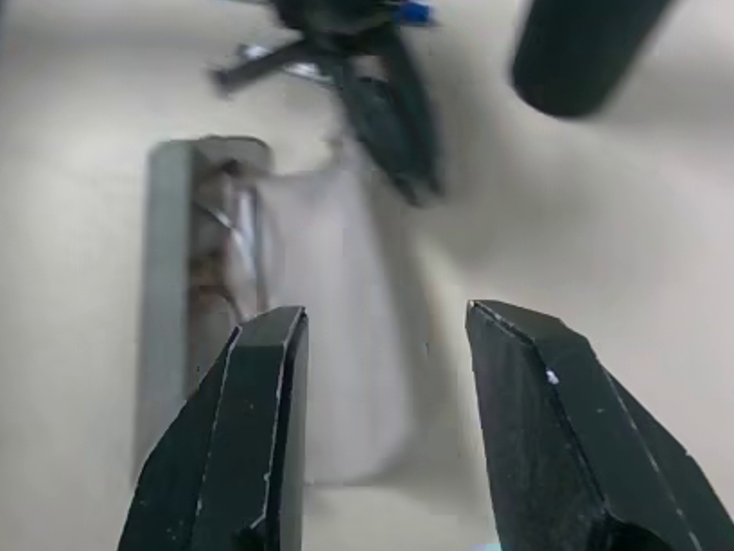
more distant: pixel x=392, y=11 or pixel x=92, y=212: Pixel x=92, y=212.
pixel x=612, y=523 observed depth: 2.5 inches.
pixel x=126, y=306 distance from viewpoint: 11.2 inches.
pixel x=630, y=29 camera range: 12.6 inches.
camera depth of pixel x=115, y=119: 13.3 inches.
